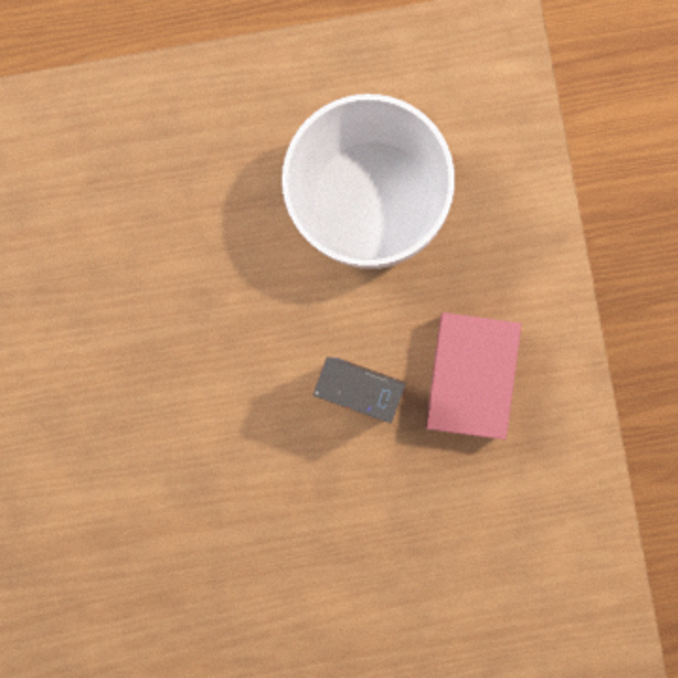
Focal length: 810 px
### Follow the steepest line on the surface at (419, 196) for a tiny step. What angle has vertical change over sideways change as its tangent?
about 0°

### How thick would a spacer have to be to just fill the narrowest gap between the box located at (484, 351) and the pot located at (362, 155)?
about 0.066 metres

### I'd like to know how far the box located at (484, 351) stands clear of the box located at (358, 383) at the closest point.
about 0.028 metres

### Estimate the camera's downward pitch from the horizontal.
about 85°

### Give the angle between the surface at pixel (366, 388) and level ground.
about 0°

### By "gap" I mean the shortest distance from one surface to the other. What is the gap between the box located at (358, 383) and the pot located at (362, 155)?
about 0.095 metres

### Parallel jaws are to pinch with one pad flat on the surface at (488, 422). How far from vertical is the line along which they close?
about 0°

